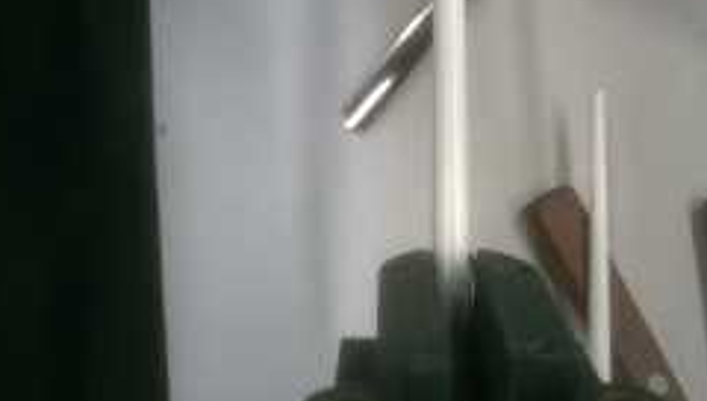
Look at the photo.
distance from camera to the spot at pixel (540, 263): 18.6 cm.
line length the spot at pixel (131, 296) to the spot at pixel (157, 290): 0.9 cm.
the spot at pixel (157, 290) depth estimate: 18.0 cm.
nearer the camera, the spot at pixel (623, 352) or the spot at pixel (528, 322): The spot at pixel (528, 322).
